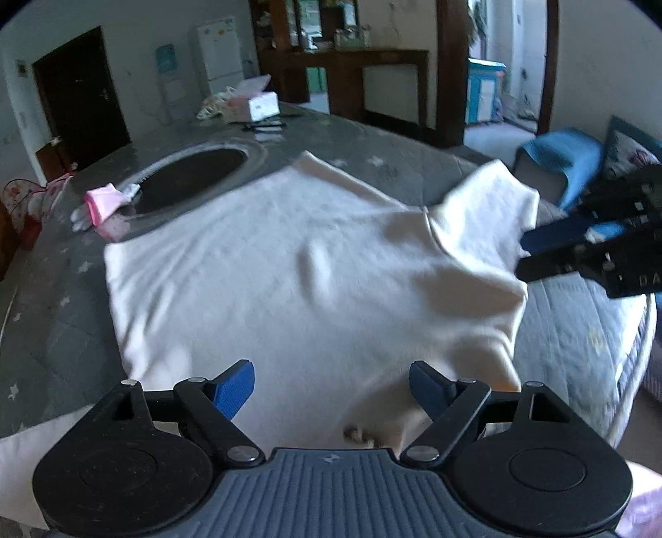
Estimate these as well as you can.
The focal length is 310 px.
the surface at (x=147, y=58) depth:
2.544 m
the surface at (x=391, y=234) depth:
0.257 m
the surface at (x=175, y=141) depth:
0.625 m
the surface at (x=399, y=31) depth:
1.639 m
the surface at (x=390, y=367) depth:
0.172 m
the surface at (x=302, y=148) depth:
0.443 m
